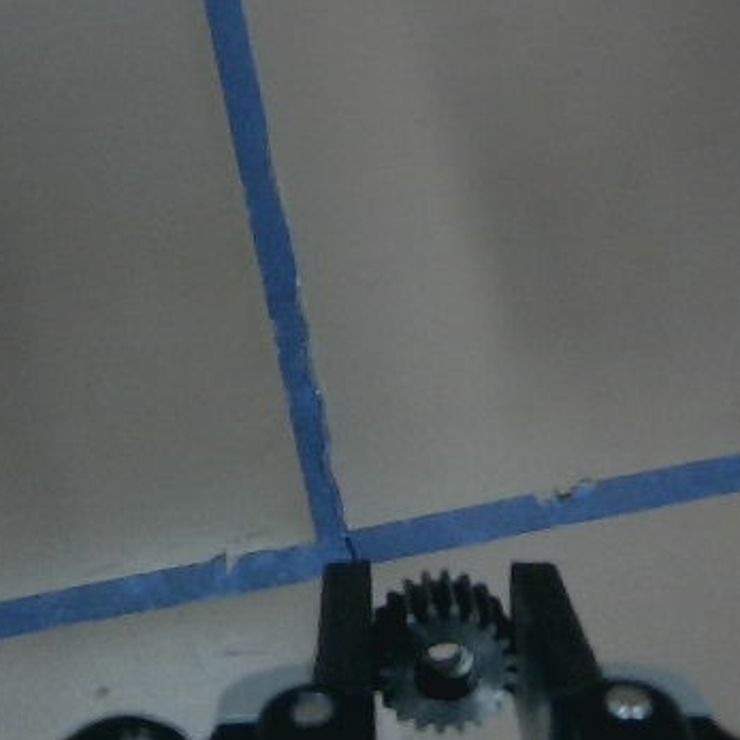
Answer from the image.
The gap from the gripper tips to the small dark toothed gear at <444, 653> is around 0.2 in.
